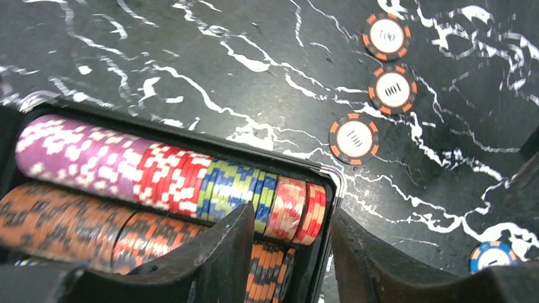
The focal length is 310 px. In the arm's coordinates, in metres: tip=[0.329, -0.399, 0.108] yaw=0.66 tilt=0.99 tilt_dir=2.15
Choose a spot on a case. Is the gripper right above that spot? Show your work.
Case: at (42, 103)
Spot straight below the gripper: (284, 213)
Error right in the picture ≈ -0.147 m
Error up in the picture ≈ 0.067 m
Picture right, in the arm's axes = (cos(yaw), sin(yaw)) = (cos(0.66), sin(0.66)) = (0.790, 0.613)
Picture up, in the arm's axes = (-sin(yaw), cos(yaw)) = (-0.613, 0.790)
Move = error right × picture right + error up × picture up = -0.147 × (0.790, 0.613) + 0.067 × (-0.613, 0.790) = (-0.157, -0.037) m
New position = tip + move = (0.329, -0.399) + (-0.157, -0.037) = (0.172, -0.436) m
Length of the move = √((-0.157)² + (-0.037)²) = 0.161 m
Lined up (within 0.02 m)? 0.161 ≥ 0.02, so no
